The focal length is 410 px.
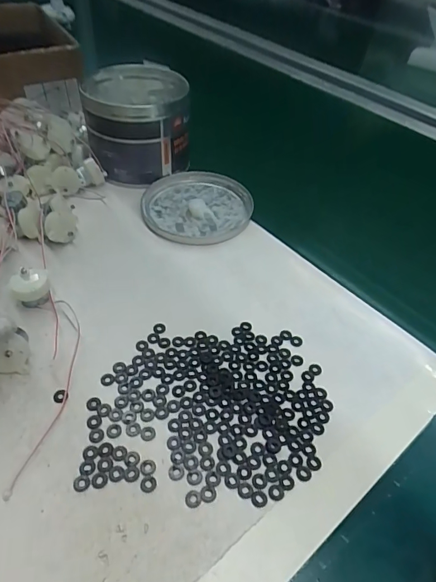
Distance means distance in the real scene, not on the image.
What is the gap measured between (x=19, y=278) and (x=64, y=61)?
1.153 feet

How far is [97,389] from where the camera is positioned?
0.324 metres

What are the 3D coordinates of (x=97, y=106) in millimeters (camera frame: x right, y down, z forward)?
(-133, -203, 459)

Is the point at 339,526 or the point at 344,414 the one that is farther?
the point at 344,414

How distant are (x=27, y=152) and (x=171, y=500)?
40.5cm

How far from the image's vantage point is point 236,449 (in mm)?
296

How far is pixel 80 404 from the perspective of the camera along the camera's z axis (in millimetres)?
315

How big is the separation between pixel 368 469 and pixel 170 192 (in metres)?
0.372

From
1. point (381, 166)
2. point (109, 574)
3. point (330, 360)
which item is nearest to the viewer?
point (109, 574)

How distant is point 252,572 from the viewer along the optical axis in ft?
0.806

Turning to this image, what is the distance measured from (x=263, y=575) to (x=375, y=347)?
20.5 centimetres

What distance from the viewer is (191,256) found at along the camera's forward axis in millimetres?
442

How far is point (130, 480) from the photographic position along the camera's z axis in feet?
0.918

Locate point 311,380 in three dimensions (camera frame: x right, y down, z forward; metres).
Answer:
(0.077, 0.074, 0.339)

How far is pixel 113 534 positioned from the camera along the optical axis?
256 mm

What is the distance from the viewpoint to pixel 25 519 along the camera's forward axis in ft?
0.850

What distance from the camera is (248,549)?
255mm

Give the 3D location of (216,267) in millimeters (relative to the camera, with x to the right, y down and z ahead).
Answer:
(-2, -25, 432)

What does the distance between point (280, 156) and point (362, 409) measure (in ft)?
2.731

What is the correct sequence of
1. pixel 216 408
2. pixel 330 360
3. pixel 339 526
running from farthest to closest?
pixel 330 360 → pixel 216 408 → pixel 339 526

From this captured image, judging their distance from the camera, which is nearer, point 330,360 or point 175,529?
point 175,529

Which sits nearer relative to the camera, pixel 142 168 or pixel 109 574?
pixel 109 574

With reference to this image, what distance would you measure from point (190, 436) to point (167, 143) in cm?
33.1
